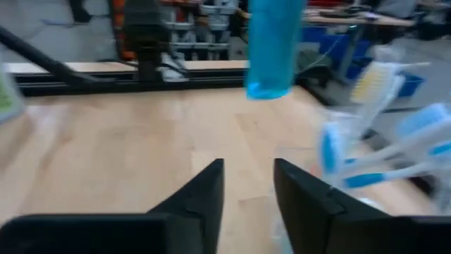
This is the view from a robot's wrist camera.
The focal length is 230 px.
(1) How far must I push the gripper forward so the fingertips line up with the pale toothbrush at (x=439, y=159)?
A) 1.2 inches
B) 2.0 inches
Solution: A
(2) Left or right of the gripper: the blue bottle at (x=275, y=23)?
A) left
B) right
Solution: B
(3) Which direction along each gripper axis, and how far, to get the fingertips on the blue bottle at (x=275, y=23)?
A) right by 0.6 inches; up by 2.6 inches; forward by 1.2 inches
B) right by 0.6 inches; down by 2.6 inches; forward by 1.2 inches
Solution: A
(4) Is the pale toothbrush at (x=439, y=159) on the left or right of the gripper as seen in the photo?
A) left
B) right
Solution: B
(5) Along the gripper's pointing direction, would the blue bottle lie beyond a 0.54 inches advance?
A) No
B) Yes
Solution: B
